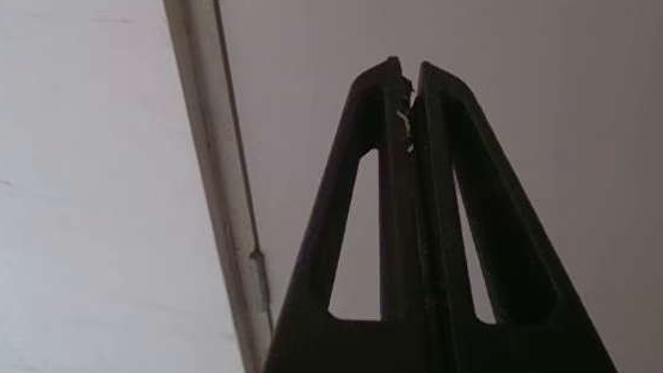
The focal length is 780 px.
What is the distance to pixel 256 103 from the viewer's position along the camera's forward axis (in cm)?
70.9

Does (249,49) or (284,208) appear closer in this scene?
(249,49)

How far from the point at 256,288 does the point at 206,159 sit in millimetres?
224

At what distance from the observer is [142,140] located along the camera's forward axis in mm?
719

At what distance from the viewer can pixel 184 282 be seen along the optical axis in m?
0.879

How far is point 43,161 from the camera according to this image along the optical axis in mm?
762

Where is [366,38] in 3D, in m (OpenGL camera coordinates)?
(0.031, 0.122, -0.637)

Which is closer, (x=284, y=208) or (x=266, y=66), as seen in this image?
(x=266, y=66)

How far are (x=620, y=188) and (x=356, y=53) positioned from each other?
0.923 ft

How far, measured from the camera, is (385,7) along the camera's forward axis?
2.006ft

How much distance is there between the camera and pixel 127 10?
24.04 inches

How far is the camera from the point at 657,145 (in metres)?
0.677

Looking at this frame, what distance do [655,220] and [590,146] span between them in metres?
0.120

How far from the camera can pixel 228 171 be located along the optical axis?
0.783 meters

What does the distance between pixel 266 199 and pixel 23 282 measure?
0.332 metres

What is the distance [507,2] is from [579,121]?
0.459 feet

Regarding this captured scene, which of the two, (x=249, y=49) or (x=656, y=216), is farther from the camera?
(x=656, y=216)

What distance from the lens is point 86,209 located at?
807 millimetres

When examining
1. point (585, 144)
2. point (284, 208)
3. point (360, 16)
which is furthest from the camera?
point (284, 208)

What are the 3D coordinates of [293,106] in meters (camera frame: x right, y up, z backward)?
(-0.032, 0.073, -0.707)

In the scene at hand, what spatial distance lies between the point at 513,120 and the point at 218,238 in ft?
1.086

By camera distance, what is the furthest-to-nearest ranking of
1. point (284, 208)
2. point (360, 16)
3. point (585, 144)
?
point (284, 208) > point (585, 144) > point (360, 16)

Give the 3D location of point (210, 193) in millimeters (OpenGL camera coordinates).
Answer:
(-116, -5, -777)
